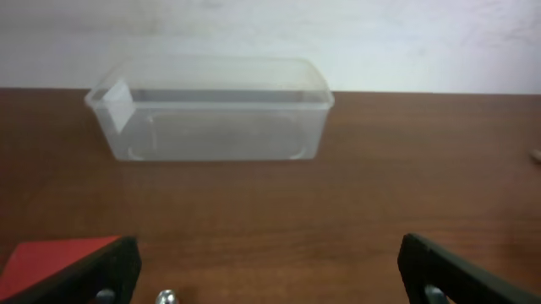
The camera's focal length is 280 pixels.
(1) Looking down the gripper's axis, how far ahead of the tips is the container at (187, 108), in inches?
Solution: 10.0 inches
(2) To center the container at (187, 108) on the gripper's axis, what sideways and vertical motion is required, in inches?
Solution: 4.1 inches left, then 1.1 inches down
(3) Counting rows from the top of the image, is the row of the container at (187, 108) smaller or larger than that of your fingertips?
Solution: smaller
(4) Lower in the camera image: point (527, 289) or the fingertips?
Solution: point (527, 289)
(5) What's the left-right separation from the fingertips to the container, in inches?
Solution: 4.1 inches left
